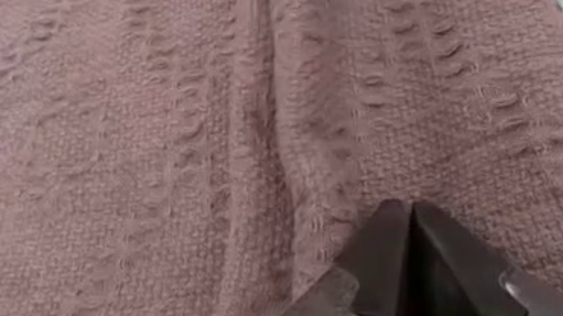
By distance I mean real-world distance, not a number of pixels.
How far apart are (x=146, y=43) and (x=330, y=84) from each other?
6.3 centimetres

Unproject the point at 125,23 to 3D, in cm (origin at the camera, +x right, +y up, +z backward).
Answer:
(-4.7, 4.2, -15.9)

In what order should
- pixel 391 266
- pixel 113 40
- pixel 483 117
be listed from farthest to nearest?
pixel 113 40 → pixel 483 117 → pixel 391 266

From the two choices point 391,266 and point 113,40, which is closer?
point 391,266

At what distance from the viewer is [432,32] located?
0.120m

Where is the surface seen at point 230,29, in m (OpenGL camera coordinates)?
(-0.014, 0.038, -0.148)

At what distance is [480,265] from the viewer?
7.1 centimetres

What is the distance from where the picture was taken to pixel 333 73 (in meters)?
0.125

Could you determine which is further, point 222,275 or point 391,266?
point 222,275

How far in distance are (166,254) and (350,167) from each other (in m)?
0.051

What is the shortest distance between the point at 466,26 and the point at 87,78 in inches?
4.32

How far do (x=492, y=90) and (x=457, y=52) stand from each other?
0.046 feet

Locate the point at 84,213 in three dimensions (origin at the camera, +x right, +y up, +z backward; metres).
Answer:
(-0.051, -0.014, -0.140)

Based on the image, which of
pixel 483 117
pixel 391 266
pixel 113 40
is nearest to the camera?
pixel 391 266

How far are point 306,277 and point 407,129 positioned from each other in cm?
4.1

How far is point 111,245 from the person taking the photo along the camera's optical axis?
135 mm

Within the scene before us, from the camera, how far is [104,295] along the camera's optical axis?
13.0 cm

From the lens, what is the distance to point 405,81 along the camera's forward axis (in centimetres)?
11.9

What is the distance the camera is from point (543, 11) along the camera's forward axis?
4.36 inches

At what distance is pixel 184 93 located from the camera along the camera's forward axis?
14.5 centimetres

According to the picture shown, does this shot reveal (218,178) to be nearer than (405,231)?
No

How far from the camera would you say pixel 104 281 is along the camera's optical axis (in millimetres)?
132

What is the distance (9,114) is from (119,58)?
0.035 meters
